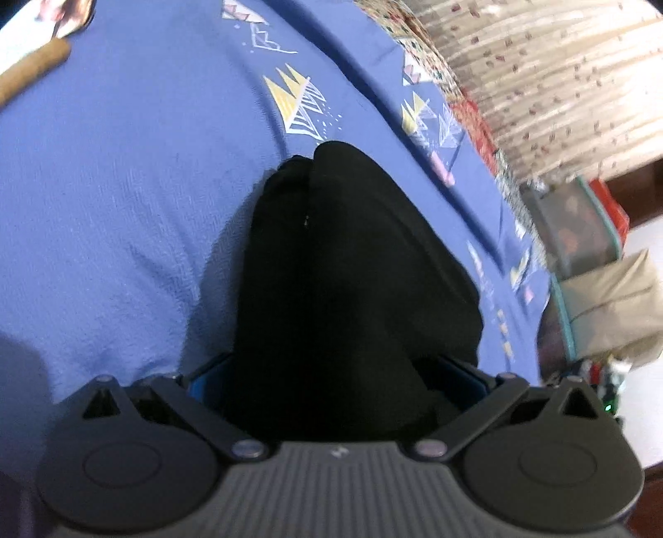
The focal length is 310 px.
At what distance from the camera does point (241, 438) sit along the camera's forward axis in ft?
0.208

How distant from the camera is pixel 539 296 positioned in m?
0.885

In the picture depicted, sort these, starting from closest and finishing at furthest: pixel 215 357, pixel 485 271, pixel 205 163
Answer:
pixel 215 357 < pixel 205 163 < pixel 485 271

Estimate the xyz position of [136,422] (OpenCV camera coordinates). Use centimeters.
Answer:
(-5.2, 3.5, 6.0)

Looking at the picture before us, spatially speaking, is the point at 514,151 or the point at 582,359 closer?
the point at 582,359

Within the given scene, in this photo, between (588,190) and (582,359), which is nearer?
(582,359)

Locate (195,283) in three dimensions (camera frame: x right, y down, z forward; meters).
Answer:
(-0.060, -0.001, 0.117)

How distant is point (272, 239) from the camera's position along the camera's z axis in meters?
0.143

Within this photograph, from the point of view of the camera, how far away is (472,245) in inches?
23.21

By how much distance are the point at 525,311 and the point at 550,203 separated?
29.28 inches

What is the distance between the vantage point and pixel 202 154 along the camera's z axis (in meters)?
0.139

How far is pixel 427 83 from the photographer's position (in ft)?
1.587

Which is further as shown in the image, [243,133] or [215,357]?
[243,133]

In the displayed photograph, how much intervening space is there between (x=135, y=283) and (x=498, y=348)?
20.62 inches

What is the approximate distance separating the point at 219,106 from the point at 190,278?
11.6cm

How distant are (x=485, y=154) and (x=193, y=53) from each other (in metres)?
0.679

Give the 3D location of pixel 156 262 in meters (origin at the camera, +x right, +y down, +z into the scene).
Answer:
(-0.072, -0.009, 0.105)

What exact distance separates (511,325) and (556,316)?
443 millimetres

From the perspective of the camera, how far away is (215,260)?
0.129 m

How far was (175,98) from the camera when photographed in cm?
13.2

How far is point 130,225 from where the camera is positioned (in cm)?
10.0

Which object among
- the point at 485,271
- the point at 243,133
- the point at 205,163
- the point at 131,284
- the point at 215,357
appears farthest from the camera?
the point at 485,271

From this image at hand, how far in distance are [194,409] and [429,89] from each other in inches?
24.49
